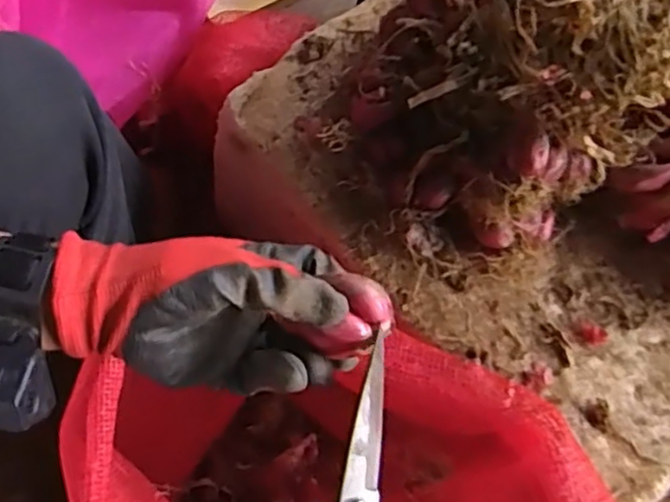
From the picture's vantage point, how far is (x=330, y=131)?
0.54 meters

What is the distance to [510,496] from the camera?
49.4 centimetres

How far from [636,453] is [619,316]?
9.8 cm

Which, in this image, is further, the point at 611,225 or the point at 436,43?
the point at 611,225

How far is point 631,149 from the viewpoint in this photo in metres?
0.54

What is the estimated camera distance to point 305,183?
22.53 inches

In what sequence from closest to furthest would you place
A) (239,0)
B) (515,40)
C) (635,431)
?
(515,40) → (635,431) → (239,0)

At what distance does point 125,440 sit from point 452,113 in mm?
411

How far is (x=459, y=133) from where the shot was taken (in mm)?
528

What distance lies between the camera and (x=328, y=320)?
1.098 feet

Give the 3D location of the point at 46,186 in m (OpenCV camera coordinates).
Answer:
(-0.178, -0.040, 0.383)

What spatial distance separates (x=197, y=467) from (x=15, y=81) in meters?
0.42

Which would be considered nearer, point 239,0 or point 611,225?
point 611,225

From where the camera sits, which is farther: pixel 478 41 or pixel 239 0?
pixel 239 0

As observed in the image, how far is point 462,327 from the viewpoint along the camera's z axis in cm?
55.1

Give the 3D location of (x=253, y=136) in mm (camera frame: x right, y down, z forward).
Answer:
(-76, -105, 593)

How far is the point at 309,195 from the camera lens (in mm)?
571

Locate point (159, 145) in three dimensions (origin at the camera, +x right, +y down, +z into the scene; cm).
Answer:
(-23.3, -14.0, 84.4)

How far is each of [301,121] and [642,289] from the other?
0.30m

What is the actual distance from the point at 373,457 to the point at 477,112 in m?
0.29

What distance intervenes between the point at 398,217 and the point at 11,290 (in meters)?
0.33

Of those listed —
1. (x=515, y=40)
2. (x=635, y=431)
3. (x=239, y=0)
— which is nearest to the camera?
(x=515, y=40)

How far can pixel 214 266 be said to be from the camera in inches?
12.46
